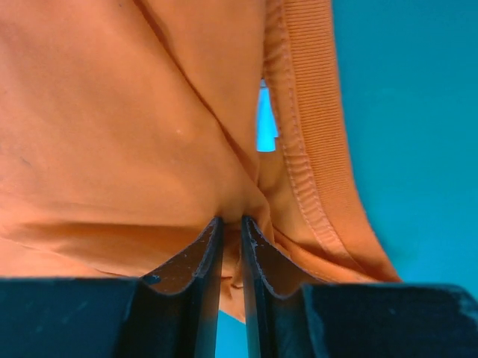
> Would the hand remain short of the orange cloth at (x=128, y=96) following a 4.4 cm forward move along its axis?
no
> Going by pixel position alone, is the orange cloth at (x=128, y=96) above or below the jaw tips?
In the camera image, the orange cloth at (x=128, y=96) is above the jaw tips.
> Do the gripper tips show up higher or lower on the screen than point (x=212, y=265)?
The gripper tips are higher in the picture.
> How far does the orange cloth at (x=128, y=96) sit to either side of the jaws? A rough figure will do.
I'd say 4 cm to the left.
